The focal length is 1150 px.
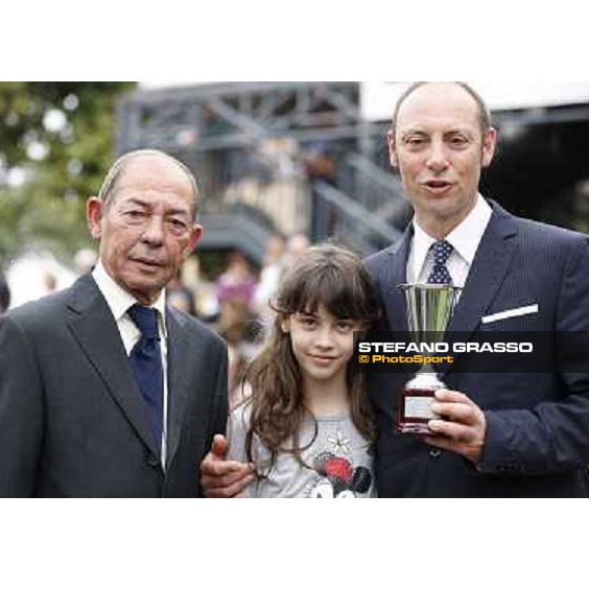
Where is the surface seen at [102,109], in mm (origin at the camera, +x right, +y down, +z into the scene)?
(-638, -617, 3808)

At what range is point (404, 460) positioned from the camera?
3.54 metres

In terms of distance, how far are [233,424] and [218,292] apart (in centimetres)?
44

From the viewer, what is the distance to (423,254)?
11.7ft

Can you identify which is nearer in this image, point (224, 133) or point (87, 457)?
point (87, 457)

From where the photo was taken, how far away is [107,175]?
3.53 m

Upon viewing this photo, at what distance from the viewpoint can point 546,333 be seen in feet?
11.4

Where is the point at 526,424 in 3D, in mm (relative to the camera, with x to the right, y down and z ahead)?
(684, 383, 3377)

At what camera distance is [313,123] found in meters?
3.83

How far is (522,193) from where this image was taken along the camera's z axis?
3.61 meters

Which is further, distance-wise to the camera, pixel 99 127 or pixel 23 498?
pixel 99 127

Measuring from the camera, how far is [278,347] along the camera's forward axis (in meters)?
3.60

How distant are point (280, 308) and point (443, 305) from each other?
1.67 ft

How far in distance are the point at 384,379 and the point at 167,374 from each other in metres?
0.70

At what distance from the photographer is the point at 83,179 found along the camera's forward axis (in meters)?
3.72

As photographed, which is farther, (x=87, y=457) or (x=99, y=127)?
(x=99, y=127)

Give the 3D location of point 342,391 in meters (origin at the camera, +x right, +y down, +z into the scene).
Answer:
(0.15, 0.30, 3.59)

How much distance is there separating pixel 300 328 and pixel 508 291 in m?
0.65

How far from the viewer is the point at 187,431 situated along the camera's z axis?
333cm

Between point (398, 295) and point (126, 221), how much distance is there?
868mm

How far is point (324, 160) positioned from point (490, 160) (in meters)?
0.63
